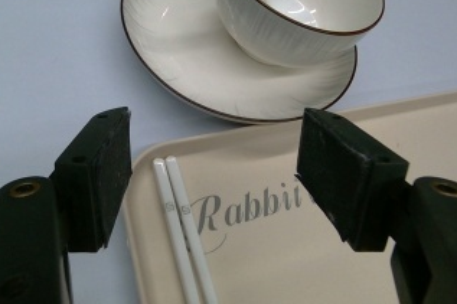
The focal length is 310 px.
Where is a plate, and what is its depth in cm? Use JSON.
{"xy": [251, 91], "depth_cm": 23.4}
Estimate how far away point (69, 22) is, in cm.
24.0
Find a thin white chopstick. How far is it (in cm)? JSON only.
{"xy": [176, 180], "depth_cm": 19.1}
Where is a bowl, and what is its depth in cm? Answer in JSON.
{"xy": [297, 36], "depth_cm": 18.4}
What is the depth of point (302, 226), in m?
0.197
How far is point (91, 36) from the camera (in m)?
0.237
